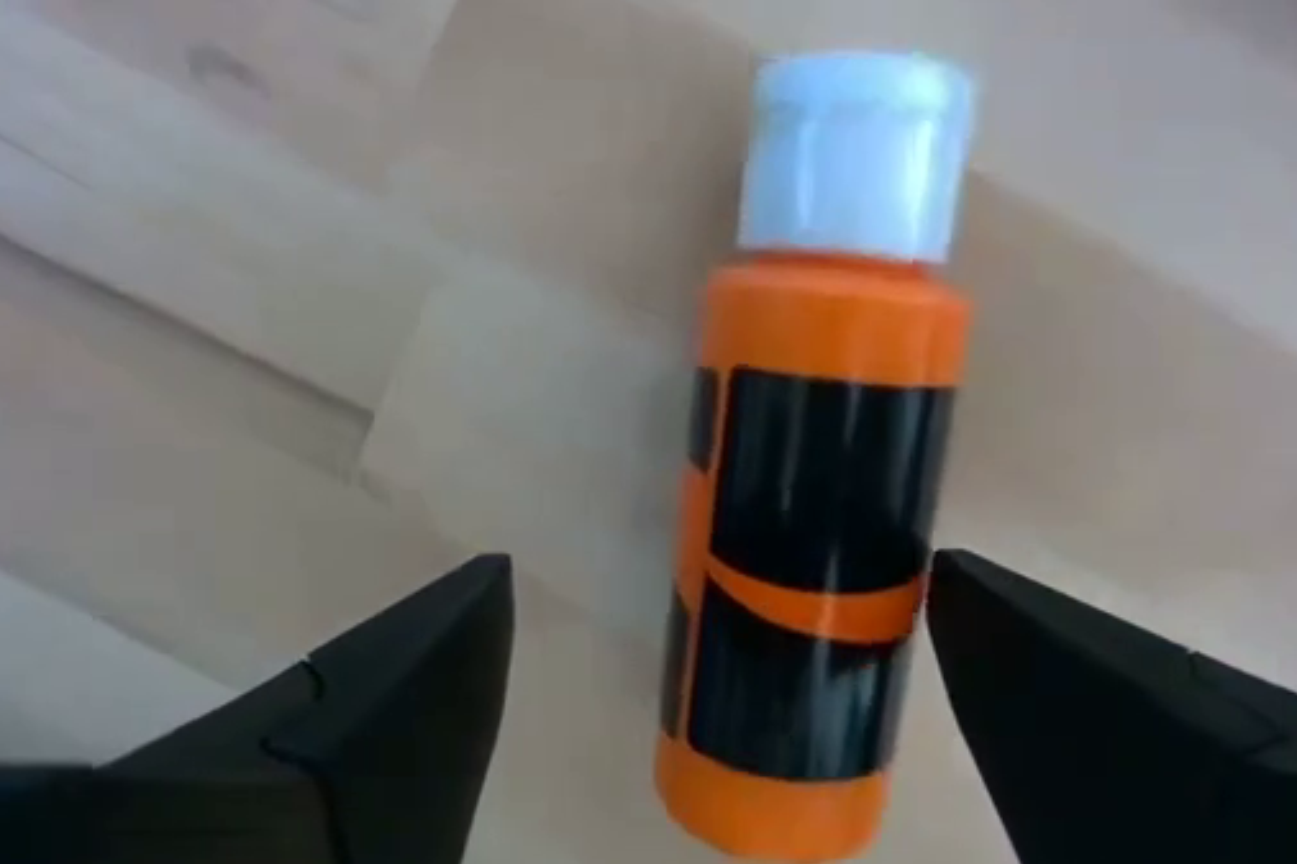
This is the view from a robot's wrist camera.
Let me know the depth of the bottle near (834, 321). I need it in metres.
The range from the camera to the bottle near (834, 321) is 0.096 metres.

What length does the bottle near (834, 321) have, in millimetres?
Along its longest axis, the bottle near (834, 321) measures 99 millimetres.

